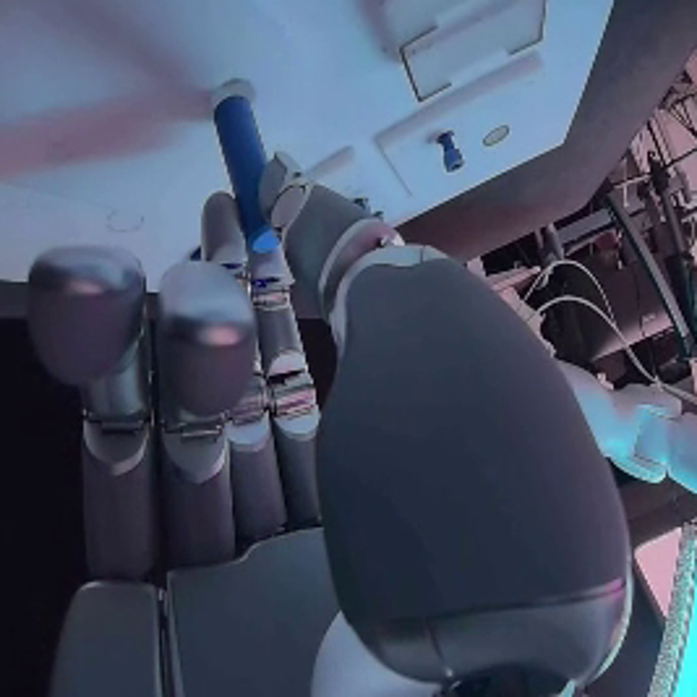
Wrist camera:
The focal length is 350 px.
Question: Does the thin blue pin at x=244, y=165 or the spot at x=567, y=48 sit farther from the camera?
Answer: The spot at x=567, y=48 is farther.

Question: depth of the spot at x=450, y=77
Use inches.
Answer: The depth is 5.5 in.

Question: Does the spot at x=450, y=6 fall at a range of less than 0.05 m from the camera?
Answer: no

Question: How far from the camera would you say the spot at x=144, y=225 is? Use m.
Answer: Estimated at 0.197 m.

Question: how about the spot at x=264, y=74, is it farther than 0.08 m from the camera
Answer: yes

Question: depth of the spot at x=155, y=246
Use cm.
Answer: Its depth is about 22.4 cm.

